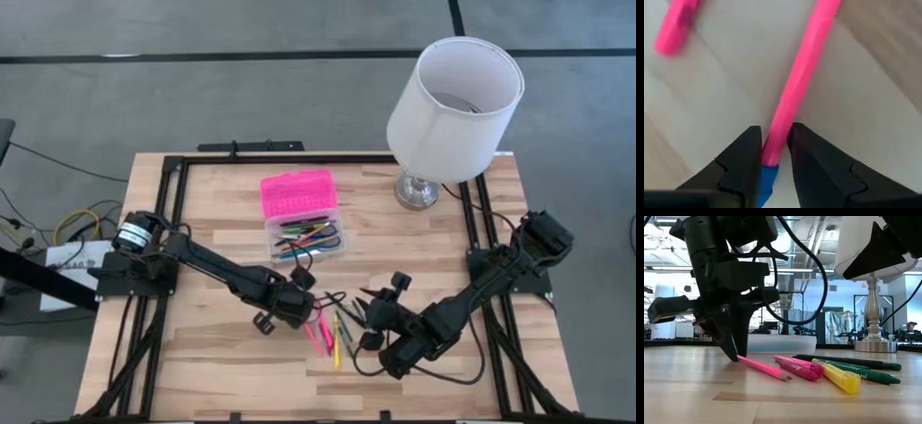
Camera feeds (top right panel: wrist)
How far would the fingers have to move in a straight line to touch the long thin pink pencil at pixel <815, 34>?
0.047m.
